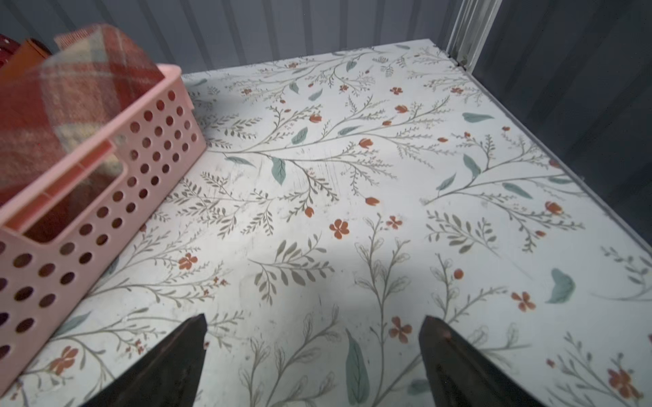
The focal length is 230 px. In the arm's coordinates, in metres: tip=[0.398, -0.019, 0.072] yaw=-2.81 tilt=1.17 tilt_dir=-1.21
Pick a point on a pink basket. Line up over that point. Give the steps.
Pink basket: at (152, 136)
Going straight down, the gripper lands at: (327, 358)
Error right in the picture ≈ -0.155 m
Error up in the picture ≈ 0.154 m
Picture right, in the arm's axes = (cos(yaw), sin(yaw)) = (cos(-2.81), sin(-2.81)) = (-0.946, -0.326)
Picture up, in the arm's axes = (-sin(yaw), cos(yaw)) = (0.326, -0.946)
Move = error right × picture right + error up × picture up = -0.155 × (-0.946, -0.326) + 0.154 × (0.326, -0.946) = (0.197, -0.095) m
Target = tip + move = (0.398, -0.019) + (0.197, -0.095) = (0.595, -0.114) m
Length of the move = √(0.197² + (-0.095)²) = 0.219 m
Already lined up (within 0.02 m)? 0.219 ≥ 0.02, so no
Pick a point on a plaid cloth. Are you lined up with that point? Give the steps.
Plaid cloth: at (71, 94)
Going straight down, the gripper lands at: (327, 358)
Error right in the picture ≈ -0.208 m
Error up in the picture ≈ 0.161 m
Picture right, in the arm's axes = (cos(yaw), sin(yaw)) = (cos(-2.81), sin(-2.81)) = (-0.946, -0.326)
Picture up, in the arm's axes = (-sin(yaw), cos(yaw)) = (0.326, -0.946)
Move = error right × picture right + error up × picture up = -0.208 × (-0.946, -0.326) + 0.161 × (0.326, -0.946) = (0.249, -0.084) m
Target = tip + move = (0.398, -0.019) + (0.249, -0.084) = (0.647, -0.103) m
Length of the move = √(0.249² + (-0.084)²) = 0.263 m
Lined up (within 0.02 m)? 0.263 ≥ 0.02, so no
